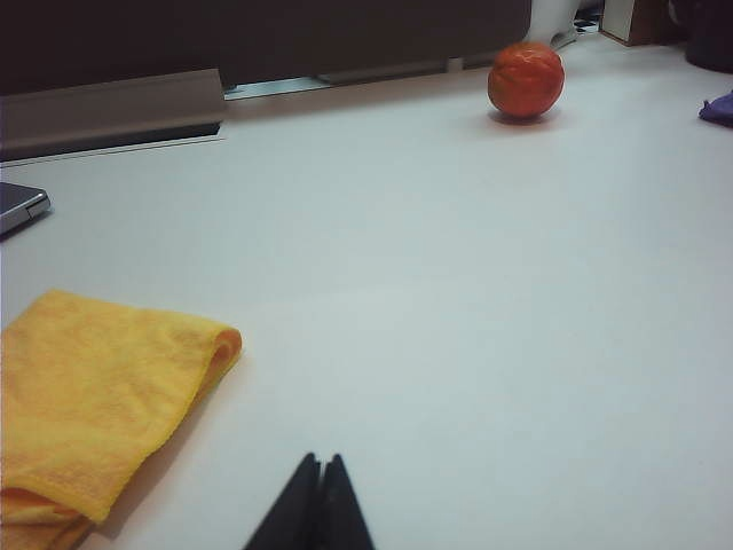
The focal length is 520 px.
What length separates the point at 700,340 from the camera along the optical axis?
28.2 cm

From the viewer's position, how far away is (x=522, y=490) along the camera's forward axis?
0.733 feet

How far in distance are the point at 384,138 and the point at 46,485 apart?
44.2 cm

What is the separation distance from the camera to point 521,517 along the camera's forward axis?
215 millimetres

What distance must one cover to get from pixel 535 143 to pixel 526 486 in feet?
1.222

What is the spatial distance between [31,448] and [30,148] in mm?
555

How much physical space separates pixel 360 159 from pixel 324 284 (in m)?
0.206

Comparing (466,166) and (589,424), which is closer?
(589,424)

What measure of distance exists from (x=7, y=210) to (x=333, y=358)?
35.5cm

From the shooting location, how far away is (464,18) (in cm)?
68.9

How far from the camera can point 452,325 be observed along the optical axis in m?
0.312

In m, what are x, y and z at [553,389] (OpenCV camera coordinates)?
(0.092, 0.059, 0.266)

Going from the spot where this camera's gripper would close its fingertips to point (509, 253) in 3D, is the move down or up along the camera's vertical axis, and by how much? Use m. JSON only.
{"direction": "up", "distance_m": 0.051}

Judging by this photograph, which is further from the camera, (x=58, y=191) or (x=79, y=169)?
(x=79, y=169)

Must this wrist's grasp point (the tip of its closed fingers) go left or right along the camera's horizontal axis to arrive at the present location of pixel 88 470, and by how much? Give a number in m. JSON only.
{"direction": "left", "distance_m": 0.113}

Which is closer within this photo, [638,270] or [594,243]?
[638,270]

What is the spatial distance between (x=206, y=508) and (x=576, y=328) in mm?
214

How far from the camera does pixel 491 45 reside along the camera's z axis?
71.3cm

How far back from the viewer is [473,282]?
1.129 feet

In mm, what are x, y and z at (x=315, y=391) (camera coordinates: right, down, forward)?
(-31, 64, 281)

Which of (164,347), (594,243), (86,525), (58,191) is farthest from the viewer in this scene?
(58,191)

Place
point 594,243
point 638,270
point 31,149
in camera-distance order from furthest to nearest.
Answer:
point 31,149, point 594,243, point 638,270

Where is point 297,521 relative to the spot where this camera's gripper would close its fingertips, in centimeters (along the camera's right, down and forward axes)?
(-0.3, 0.1, -1.6)

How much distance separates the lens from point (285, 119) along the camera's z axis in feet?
2.113

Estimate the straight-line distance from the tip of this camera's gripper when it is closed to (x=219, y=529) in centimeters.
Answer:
15.7

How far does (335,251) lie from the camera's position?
0.391 meters

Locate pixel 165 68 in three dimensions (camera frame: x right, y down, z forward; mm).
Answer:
(-272, -269, 686)
